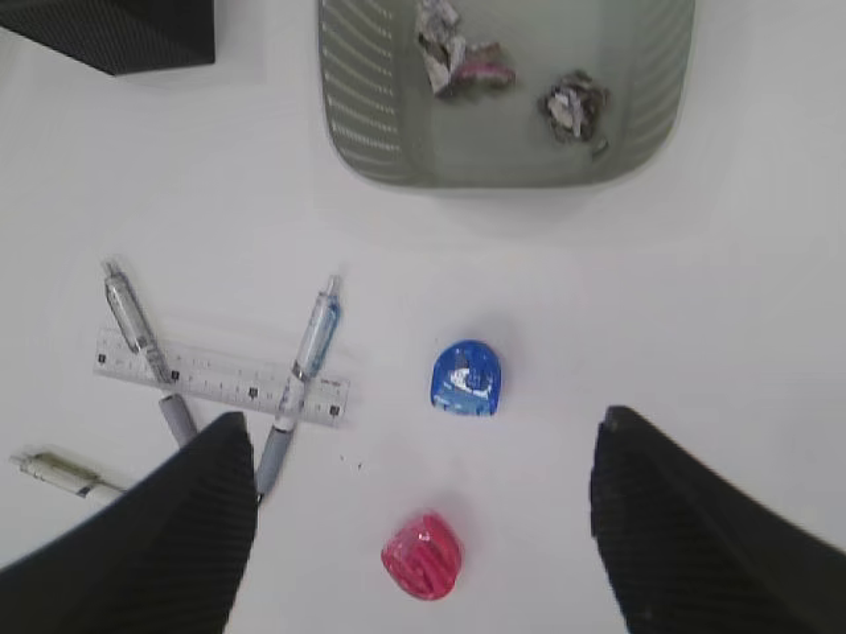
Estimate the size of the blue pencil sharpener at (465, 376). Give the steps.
Physical span ≈ 3.9 cm
Edge pixels: (465, 341), (465, 414)
Apparent span = 414 - 341 = 73 px
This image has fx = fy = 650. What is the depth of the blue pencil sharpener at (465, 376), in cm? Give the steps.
Depth = focal length × physical span / apparent span = 650 × 3.9 / 73 = 34.7 cm
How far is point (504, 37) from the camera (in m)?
0.35
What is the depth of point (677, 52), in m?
0.28
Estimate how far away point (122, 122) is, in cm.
40.5
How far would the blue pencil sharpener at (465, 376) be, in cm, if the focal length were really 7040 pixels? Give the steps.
Depth = focal length × physical span / apparent span = 7040 × 3.9 / 73 = 376.1 cm
